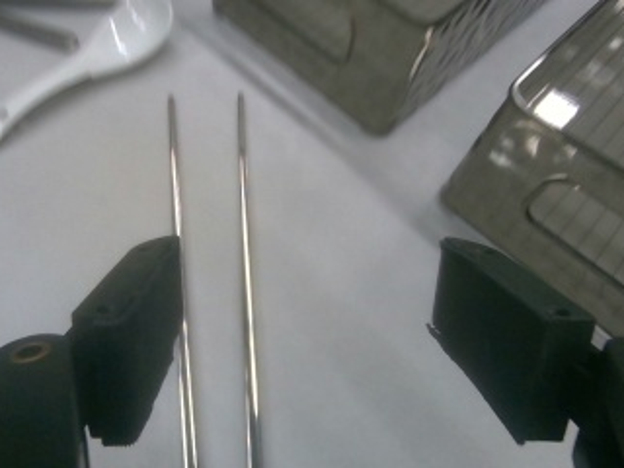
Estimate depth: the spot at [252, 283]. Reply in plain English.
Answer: In camera coordinates, the spot at [252, 283] has a depth of 0.202 m.
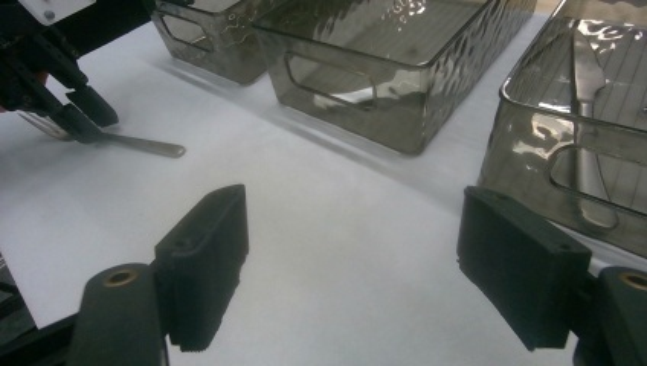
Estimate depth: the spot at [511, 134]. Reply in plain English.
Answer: In camera coordinates, the spot at [511, 134] has a depth of 0.174 m.
